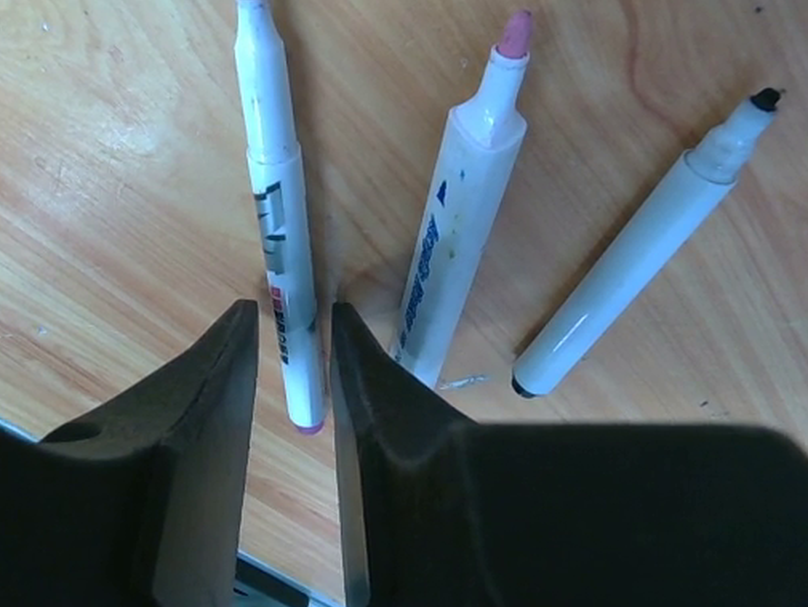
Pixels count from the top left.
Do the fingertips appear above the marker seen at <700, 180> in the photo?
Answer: no
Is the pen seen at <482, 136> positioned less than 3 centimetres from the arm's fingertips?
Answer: no
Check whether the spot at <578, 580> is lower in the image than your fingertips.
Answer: yes
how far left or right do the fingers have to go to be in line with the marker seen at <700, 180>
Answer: right: 7 centimetres
